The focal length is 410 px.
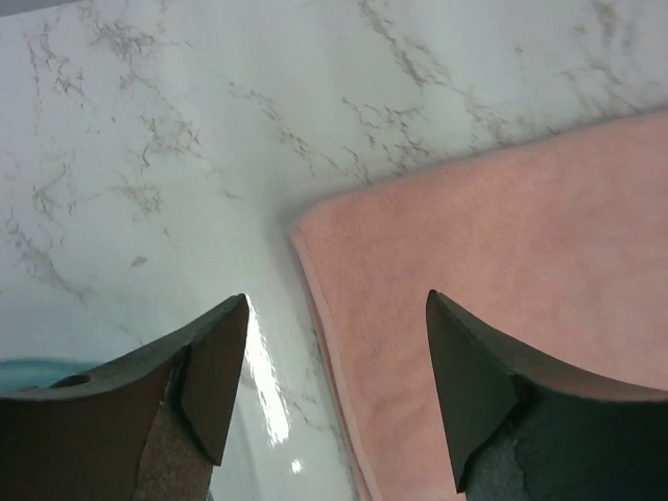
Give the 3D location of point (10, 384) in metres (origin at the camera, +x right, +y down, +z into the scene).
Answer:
(-0.158, 0.064, 0.194)

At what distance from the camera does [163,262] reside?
0.28m

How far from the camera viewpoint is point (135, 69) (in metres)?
0.27

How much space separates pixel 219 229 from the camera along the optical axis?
27.9cm

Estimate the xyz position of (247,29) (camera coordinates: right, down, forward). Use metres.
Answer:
(-0.062, -0.149, 0.271)

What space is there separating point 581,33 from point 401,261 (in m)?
0.21

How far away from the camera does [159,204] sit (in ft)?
0.90

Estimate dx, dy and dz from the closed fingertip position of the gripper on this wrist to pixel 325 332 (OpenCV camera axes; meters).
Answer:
(-0.009, 0.038, 0.140)

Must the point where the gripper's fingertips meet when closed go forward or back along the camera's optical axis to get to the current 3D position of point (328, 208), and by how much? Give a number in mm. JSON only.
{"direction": "forward", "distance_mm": 124}

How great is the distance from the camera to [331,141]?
0.28m

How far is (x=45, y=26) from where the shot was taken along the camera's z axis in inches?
10.24

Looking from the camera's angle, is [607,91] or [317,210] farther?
[607,91]

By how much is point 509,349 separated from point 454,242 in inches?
8.20

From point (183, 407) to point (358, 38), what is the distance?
26.6 cm

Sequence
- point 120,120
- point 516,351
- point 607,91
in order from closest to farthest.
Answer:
point 516,351
point 120,120
point 607,91

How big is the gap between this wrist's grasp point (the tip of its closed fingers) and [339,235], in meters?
0.14

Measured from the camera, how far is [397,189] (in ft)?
0.94

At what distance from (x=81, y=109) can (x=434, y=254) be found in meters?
0.26

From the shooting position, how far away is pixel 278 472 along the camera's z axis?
29.7 cm

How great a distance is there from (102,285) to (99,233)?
0.116 feet

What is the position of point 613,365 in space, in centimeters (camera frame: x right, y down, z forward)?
(21.2, 8.8, 31.4)

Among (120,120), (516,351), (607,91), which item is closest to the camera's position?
(516,351)

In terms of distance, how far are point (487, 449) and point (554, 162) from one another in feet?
0.87

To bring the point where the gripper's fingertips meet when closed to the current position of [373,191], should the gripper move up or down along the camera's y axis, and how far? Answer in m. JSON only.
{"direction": "up", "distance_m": 0.061}

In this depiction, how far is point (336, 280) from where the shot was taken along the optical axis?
28.7 centimetres

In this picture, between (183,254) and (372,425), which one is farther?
(372,425)
